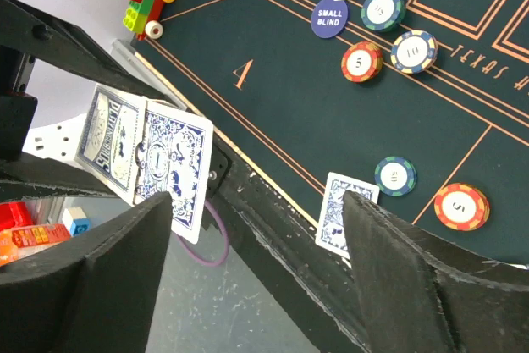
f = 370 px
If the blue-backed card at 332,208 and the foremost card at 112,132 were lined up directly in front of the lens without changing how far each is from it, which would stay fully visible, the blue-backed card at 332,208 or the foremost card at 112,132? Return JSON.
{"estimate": "the foremost card"}
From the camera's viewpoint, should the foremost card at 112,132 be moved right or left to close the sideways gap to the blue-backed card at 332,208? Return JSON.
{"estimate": "right"}
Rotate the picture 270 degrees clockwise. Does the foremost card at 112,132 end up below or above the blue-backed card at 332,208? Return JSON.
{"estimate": "below"}
